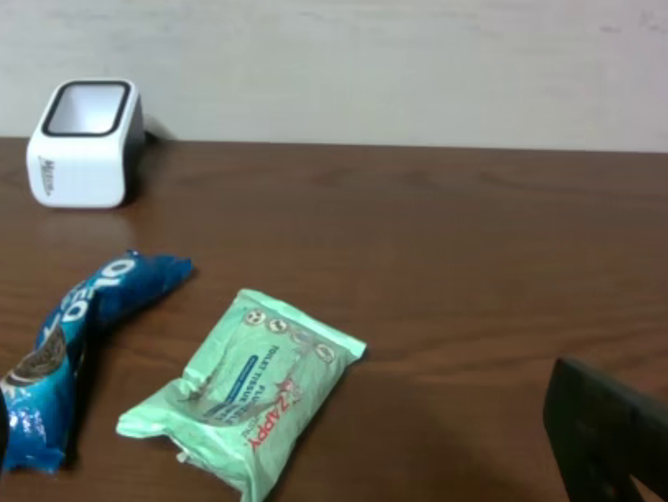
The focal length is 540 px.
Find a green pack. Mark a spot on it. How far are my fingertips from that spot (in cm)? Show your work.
Where the fingertips would meet: at (263, 417), depth ~ 9.5 cm
Green pack: at (234, 410), depth ~ 25.7 cm
Forward = object depth - fingertip depth = 25.7 - 9.5 = 16.2 cm
Right of the fingertips ~ -1.5 cm
Down from the fingertips ~ 5.6 cm
Total distance = sqrt(forward**2 + right**2 + down**2) = sqrt(16.2**2 + (-1.5)**2 + 5.6**2) = 17.2 cm
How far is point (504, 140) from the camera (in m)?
0.587
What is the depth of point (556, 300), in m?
0.373
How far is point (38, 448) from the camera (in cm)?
25.3
